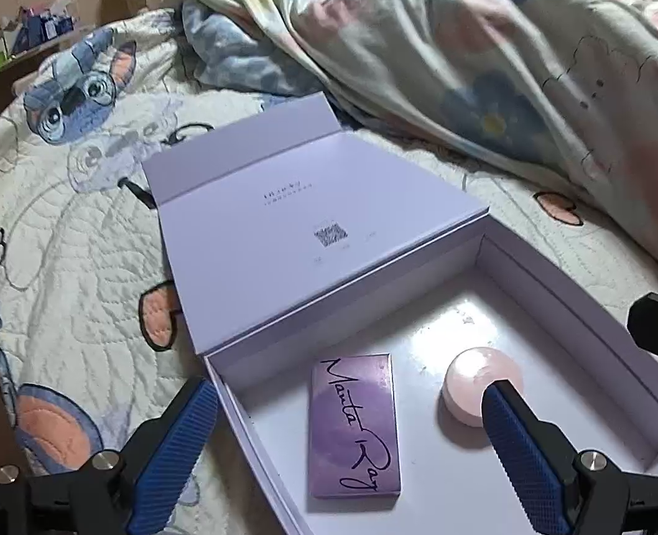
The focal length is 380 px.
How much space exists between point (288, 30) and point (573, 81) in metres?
0.42

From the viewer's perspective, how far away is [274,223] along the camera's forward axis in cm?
28.7

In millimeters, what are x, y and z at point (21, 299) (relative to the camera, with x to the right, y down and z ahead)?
(-283, 27, 266)

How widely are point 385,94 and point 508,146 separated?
16.2 centimetres

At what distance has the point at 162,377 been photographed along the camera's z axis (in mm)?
240

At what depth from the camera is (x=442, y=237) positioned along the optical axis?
0.25 m

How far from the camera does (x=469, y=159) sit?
16.47 inches

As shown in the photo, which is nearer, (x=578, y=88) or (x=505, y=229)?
(x=505, y=229)

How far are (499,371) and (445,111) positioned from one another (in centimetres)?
31.3

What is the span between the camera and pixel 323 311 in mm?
231

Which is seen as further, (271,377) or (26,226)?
(26,226)

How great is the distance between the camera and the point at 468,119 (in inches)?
15.42

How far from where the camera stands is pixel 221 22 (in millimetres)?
539

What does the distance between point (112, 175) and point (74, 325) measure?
0.22 metres

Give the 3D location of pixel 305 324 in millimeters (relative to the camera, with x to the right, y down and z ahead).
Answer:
(-15, 34, 230)

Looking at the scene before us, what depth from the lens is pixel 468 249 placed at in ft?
0.91

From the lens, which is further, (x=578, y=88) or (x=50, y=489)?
(x=578, y=88)
